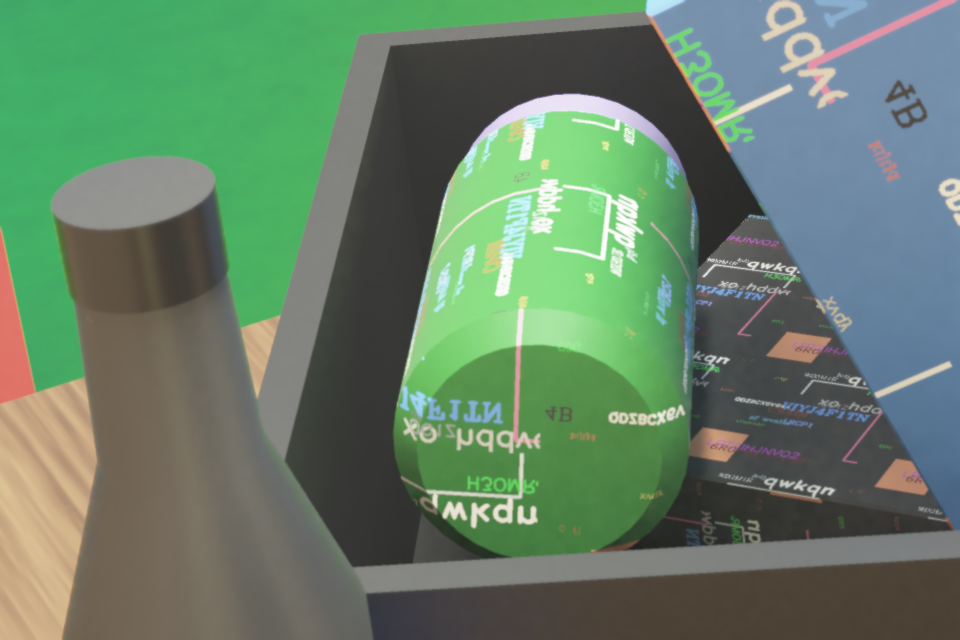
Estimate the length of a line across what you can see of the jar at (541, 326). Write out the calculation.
Physical span ≈ 6.7 cm
Edges: (416, 321), (694, 333)
Span in pixels = √((694 - 416)² + (333 - 321)²) = 278 px
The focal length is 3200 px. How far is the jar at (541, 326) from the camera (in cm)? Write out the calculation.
Depth = focal length · physical span / span in pixels = 3200 · 6.7 / 278 = 77.1 cm
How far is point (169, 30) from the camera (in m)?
3.270
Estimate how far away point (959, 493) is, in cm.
70.7
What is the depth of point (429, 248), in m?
0.947
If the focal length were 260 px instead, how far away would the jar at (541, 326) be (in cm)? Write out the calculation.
Depth = focal length · physical span / span in pixels = 260 · 6.7 / 278 = 6.3 cm
